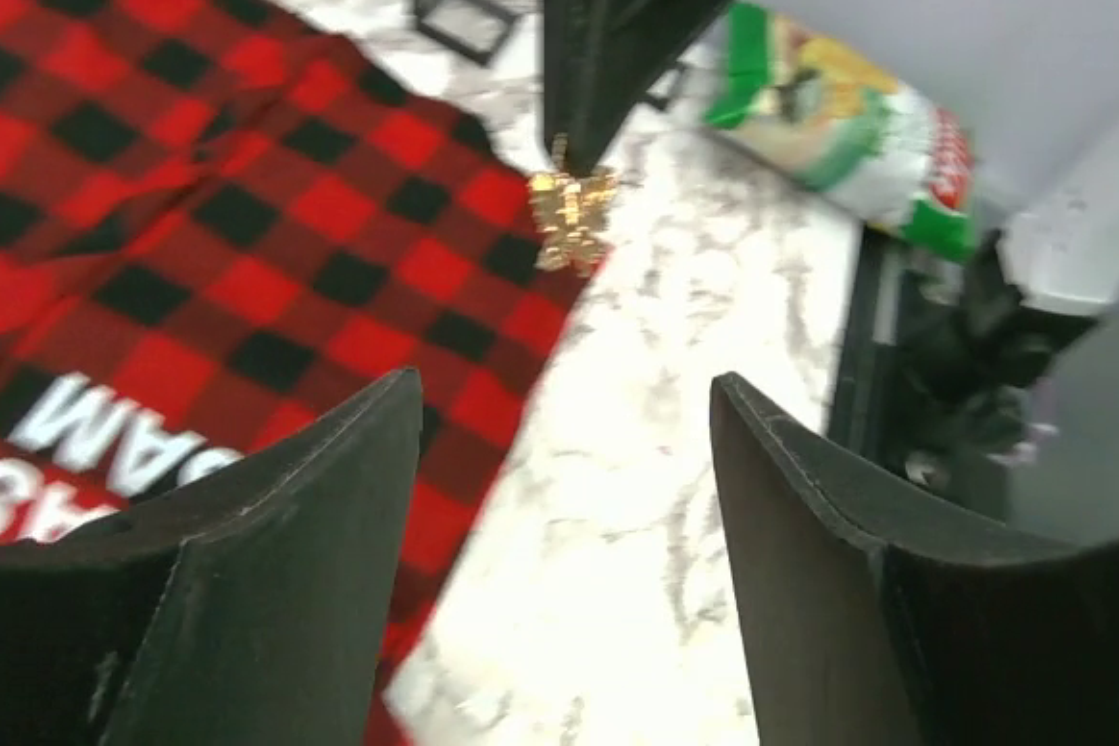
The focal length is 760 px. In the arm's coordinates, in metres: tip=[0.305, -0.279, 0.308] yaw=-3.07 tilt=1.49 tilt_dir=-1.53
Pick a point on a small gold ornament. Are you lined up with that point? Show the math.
Small gold ornament: pixel (566, 206)
Going straight down, the gripper lands at: (387, 642)
Gap right in the picture ≈ 0.003 m
Gap up in the picture ≈ 0.060 m
Picture right, in the arm's axes = (cos(yaw), sin(yaw)) = (cos(-3.07), sin(-3.07)) = (-0.997, -0.072)
Picture up, in the arm's axes = (-sin(yaw), cos(yaw)) = (0.072, -0.997)
Move = gap right × picture right + gap up × picture up = 0.003 × (-0.997, -0.072) + 0.060 × (0.072, -0.997) = (0.001, -0.060) m
Goal = tip + move = (0.305, -0.279) + (0.001, -0.060) = (0.306, -0.339) m
Length of the move = √(0.001² + (-0.060)²) = 0.060 m
Lined up (within 0.02 m)? 0.060 ≥ 0.02, so no
